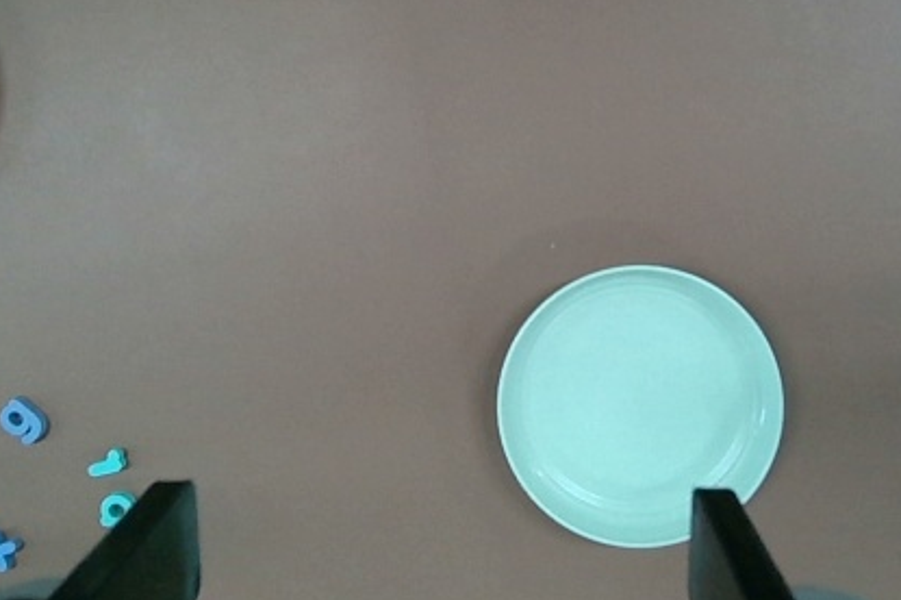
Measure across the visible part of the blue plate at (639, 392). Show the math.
Real span ~ 19.9 cm
Opposite edges: (519, 482), (757, 326)
Apparent span = sqrt((757 - 519)**2 + (482 - 326)**2) = 285 px
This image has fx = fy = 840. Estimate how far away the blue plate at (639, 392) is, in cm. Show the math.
Depth = focal length * real span / apparent span = 840 * 19.9 / 285 = 58.7 cm
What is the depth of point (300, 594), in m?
0.62
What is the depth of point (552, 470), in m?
0.60
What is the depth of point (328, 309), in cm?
60.8
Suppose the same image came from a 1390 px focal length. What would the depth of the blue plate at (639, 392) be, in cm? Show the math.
Depth = focal length * real span / apparent span = 1390 * 19.9 / 285 = 97.1 cm
